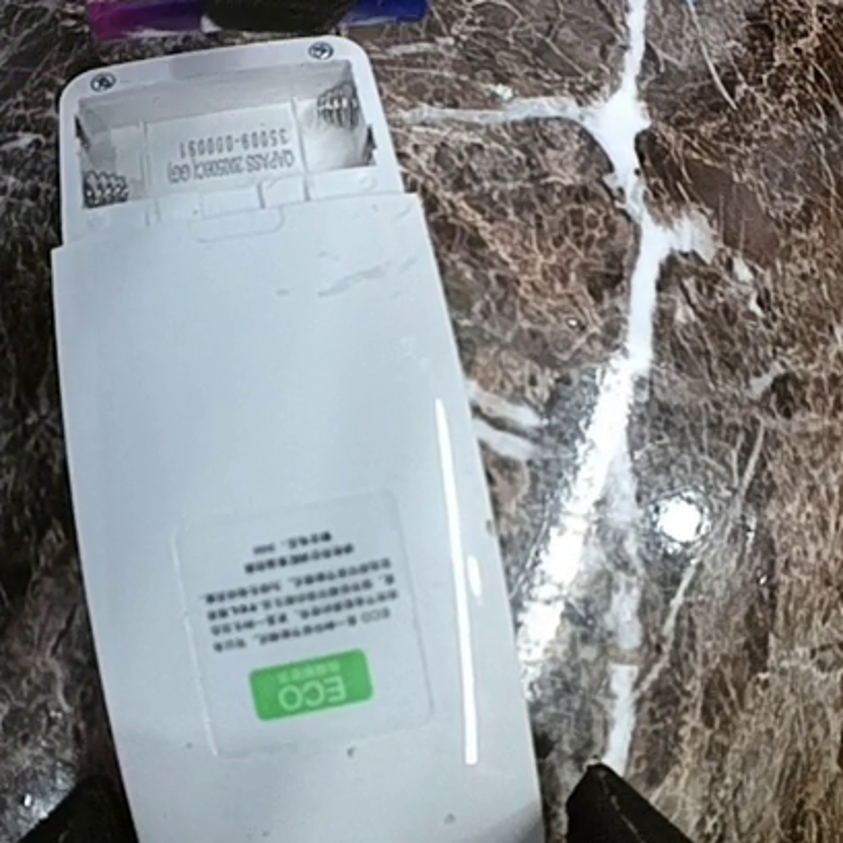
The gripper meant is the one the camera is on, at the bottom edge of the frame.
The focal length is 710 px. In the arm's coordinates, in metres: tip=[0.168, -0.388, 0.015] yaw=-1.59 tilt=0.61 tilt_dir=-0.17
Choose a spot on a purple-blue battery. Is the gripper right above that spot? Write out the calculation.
Purple-blue battery: pixel (137, 1)
Where the gripper would land: (350, 812)
Offset right in the image ~ -0.028 m
Offset up in the image ~ 0.101 m
Image right, in the arm's axes = (cos(yaw), sin(yaw)) = (cos(-1.59), sin(-1.59)) = (-0.019, -1.000)
Image up, in the arm's axes = (-sin(yaw), cos(yaw)) = (1.000, -0.019)
Move = offset right * image right + offset up * image up = -0.028 * (-0.019, -1.000) + 0.101 * (1.000, -0.019) = (0.102, 0.026) m
Target = tip + move = (0.168, -0.388) + (0.102, 0.026) = (0.270, -0.362) m
Length of the move = sqrt(0.102**2 + 0.026**2) = 0.105 m
Lined up (within 0.02 m)? 0.105 >= 0.02, so no
